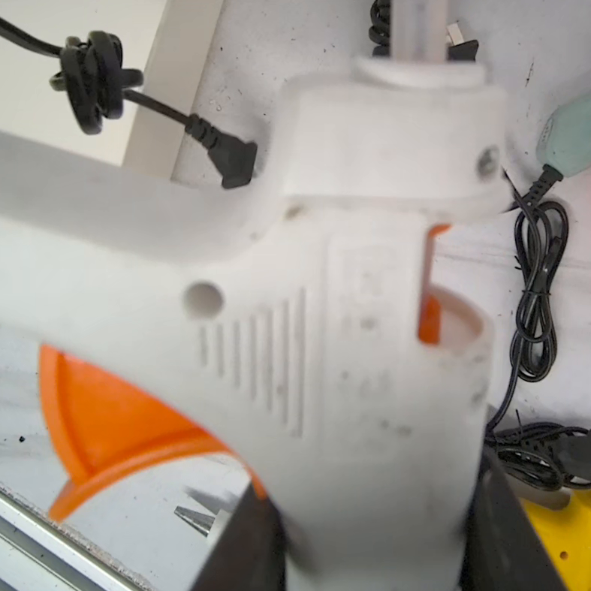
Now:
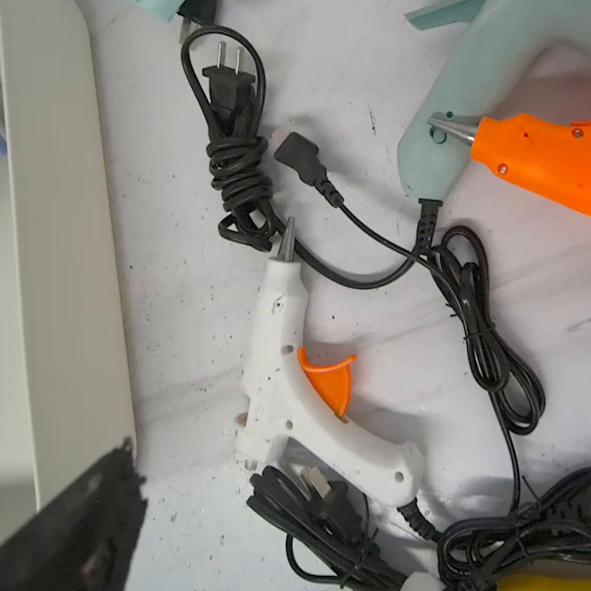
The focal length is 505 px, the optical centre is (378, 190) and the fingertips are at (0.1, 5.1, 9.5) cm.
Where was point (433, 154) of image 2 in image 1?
[589, 140]
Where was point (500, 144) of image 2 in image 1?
out of view
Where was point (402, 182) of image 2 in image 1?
[542, 143]
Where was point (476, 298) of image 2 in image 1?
[552, 269]
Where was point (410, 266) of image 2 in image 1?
[506, 211]
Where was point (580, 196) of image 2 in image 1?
out of view
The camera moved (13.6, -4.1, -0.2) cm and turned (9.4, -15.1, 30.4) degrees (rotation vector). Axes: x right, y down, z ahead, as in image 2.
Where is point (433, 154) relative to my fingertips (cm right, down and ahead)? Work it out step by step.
Same point in image 1: (589, 140)
Lens distortion: small
Corrected for the turn = (589, 140) rotated by (-9.4, 15.1, -30.4) degrees = (712, 68)
Shift in x = 712 − 433 = 279 px
Pixels from centre = 712 − 378 = 334 px
Depth = (focal length × move right − pixels from centre × move ahead) ÷ shift = (505 × 13.6 − 334 × (-0.2)) ÷ 279 = (6868 − (-66.8)) ÷ 279 = 6934.8 ÷ 279 = 24.9 cm
Right of the camera = (x − centre x) × depth ÷ focal length = (433 − 378) × 24.9 ÷ 505 = 2.7 cm
Down from the camera = (y − centre y) × depth ÷ focal length = (154 − 190) × 24.9 ÷ 505 = -1.8 cm
Offset = (right, down, depth) − fingertips = (2.7, -1.8, 24.9) − (0.1, 5.1, 9.5) = (2.6, -6.9, 15.4) cm
Between the fingers? no
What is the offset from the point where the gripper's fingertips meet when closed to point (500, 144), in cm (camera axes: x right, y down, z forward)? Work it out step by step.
Same point in image 1: out of view, so can't triangulate
Depth by eye ≈ 22.5 cm
Right of the camera ≈ 5.4 cm
Down from the camera ≈ -1.9 cm
Offset = (right, down, depth) − fingertips = (5.4, -1.9, 22.5) − (0.1, 5.1, 9.5) = (5.3, -7.0, 13.0) cm
Between the fingers? no
